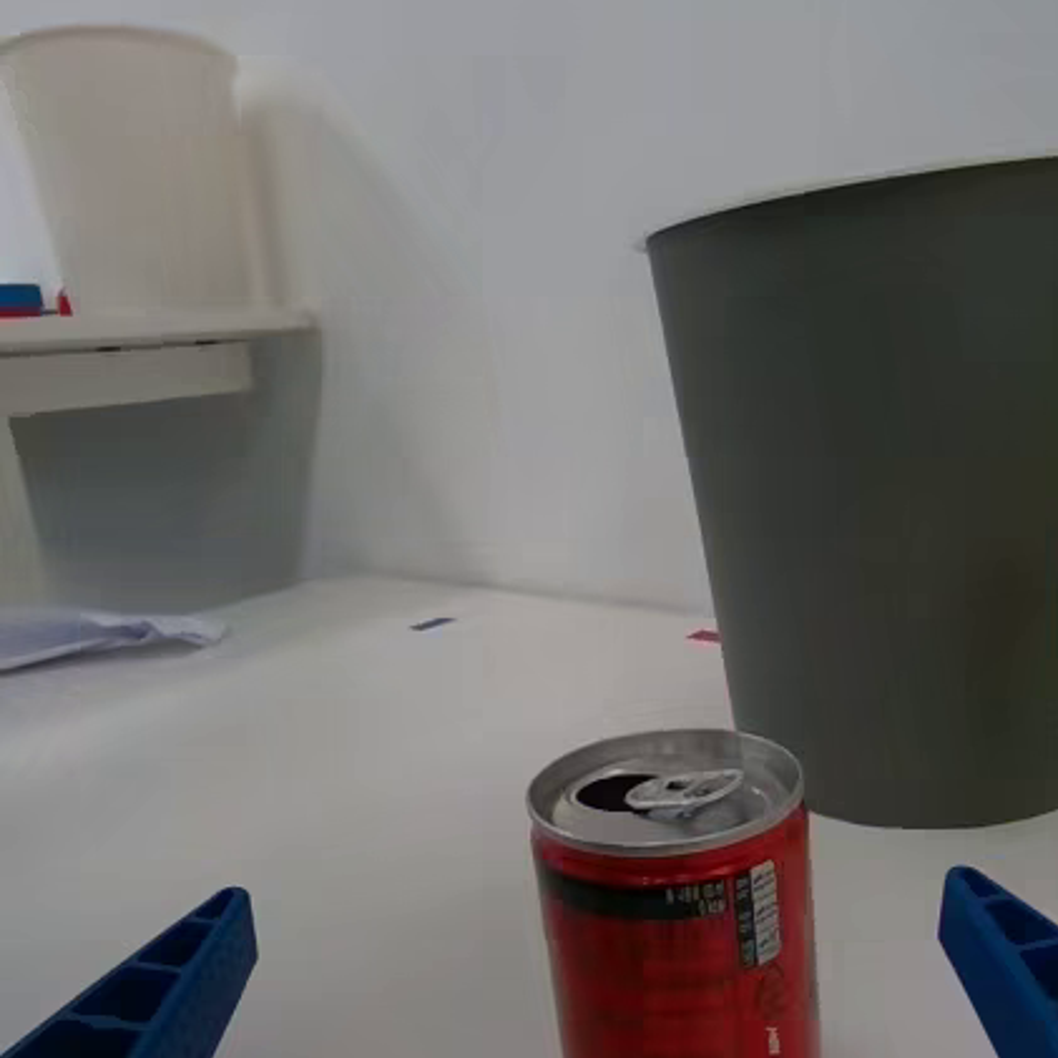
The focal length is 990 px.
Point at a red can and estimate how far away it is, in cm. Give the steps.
Pixel: (684, 1024)
Edges: (560, 1032), (818, 1013)
Size in pixels = sqrt((818 - 560)**2 + (1032 - 1013)**2) = 259 px
Physical size ~ 4.8 cm
Distance from the camera = focal length * physical size / size in pixels = 990 * 4.8 / 259 = 18.3 cm
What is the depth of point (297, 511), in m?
1.064
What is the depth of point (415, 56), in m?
0.775
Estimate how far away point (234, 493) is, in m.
1.138
